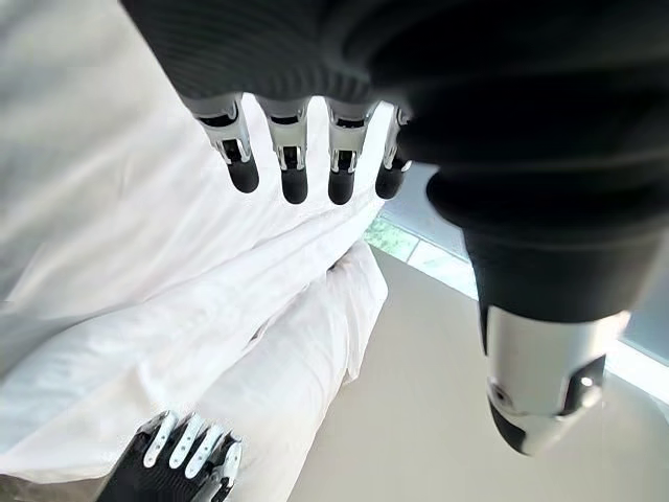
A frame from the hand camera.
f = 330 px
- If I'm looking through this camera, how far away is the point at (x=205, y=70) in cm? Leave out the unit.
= 7.3
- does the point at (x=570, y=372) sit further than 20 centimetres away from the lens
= No.
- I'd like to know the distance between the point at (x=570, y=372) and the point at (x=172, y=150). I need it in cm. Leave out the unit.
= 27.2
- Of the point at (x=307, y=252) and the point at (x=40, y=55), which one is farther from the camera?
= point at (x=307, y=252)
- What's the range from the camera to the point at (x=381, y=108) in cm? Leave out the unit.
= 59.6
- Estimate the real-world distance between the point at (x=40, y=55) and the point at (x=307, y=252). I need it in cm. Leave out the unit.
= 44.5
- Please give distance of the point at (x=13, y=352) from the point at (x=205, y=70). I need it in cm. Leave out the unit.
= 34.7
